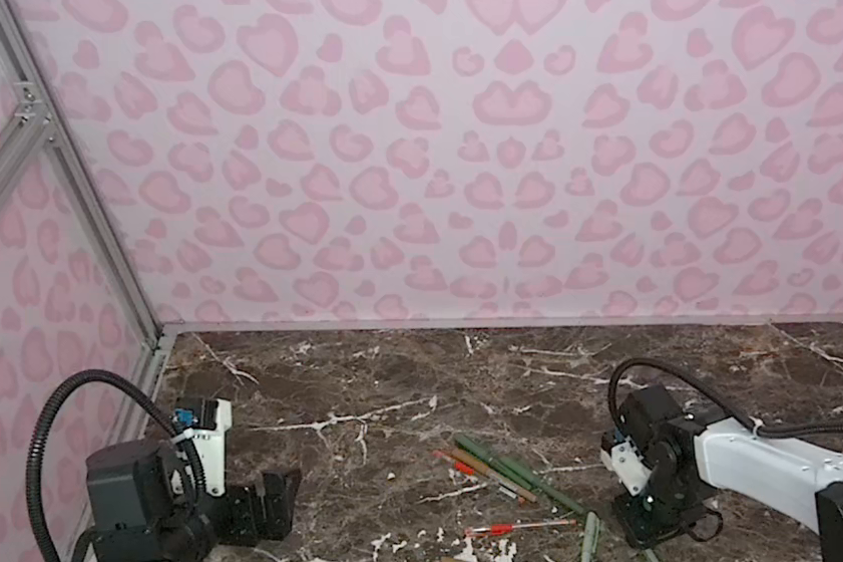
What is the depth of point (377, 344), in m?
1.210
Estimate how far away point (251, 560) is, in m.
0.971
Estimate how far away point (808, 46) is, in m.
0.926
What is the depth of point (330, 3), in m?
0.891
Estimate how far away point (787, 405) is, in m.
1.126
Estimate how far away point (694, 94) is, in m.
0.974
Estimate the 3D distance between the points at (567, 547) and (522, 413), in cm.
22.6
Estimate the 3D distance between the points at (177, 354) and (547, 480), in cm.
62.7
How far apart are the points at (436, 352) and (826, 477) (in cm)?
72.0
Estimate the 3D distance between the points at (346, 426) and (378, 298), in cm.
24.0
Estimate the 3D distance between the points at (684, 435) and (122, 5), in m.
0.806
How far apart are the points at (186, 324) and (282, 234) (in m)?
0.263
